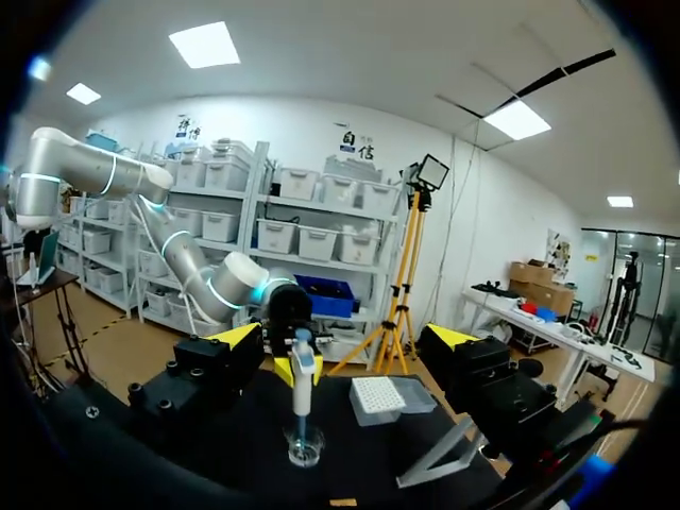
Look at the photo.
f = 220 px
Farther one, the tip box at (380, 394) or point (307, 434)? the tip box at (380, 394)
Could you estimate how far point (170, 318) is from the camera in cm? 160 centimetres
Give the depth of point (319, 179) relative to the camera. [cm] 162 centimetres
